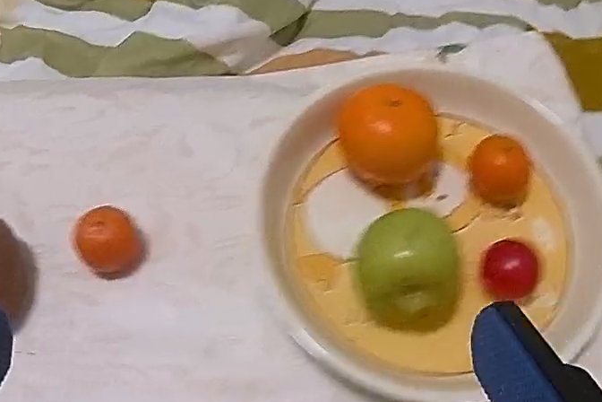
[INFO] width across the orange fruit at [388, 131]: 5.5 cm
